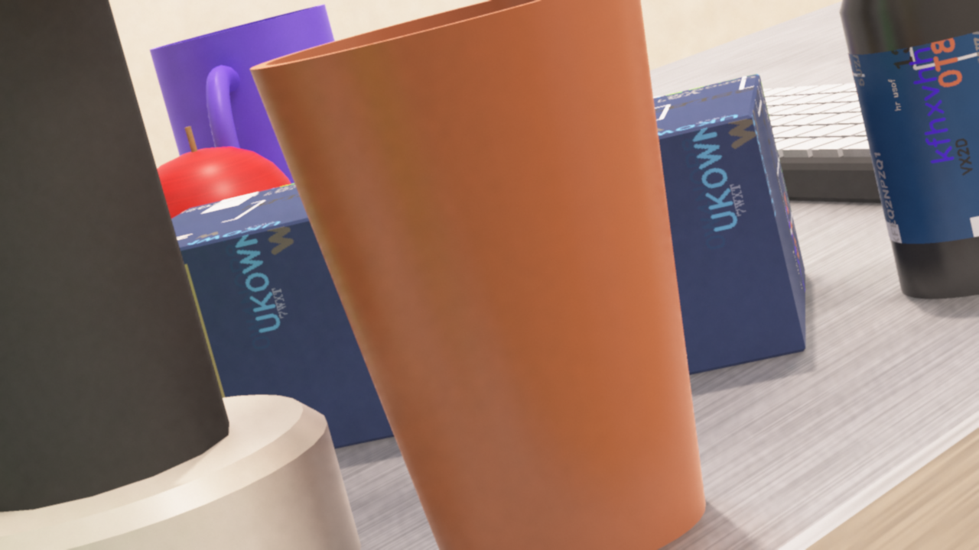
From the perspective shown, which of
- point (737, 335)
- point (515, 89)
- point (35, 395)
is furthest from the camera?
point (737, 335)

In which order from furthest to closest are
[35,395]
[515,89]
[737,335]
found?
[737,335], [35,395], [515,89]

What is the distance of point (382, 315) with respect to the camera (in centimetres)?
36.5

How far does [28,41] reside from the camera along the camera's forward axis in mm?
366

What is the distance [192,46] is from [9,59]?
1.632 ft

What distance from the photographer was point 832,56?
3.820 feet

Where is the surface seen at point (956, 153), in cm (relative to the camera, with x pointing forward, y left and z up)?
(49.7, -11.7, 3.1)

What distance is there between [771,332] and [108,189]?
0.610 feet

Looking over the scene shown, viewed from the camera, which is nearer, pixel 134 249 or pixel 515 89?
pixel 515 89

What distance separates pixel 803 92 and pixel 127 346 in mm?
552

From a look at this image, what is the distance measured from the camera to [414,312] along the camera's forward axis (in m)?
0.359

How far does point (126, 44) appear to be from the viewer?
3391 mm

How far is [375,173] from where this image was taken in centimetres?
35.2

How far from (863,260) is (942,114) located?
0.092m

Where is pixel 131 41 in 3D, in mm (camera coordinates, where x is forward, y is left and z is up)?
(3392, 613, 401)

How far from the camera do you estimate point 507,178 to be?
34.8 cm

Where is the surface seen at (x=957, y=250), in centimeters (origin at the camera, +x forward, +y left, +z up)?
(50.3, -11.9, 0.6)

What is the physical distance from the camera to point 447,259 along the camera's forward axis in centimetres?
35.3

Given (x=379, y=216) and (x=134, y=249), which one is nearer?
(x=379, y=216)

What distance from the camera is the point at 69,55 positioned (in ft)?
1.222

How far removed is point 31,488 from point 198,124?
1.650 feet

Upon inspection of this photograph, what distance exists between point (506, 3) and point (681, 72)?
2.985ft
